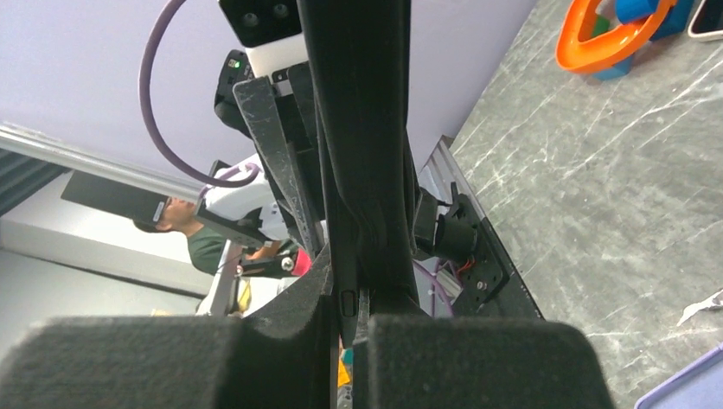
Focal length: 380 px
The spot at (7,231) appears at a camera distance of 2887 millimetres.
Of the spot at (47,203) and the spot at (620,207), the shallower in depth is the spot at (620,207).
The direct distance between the spot at (155,271) and the spot at (672,239) works out to 3488 millimetres.
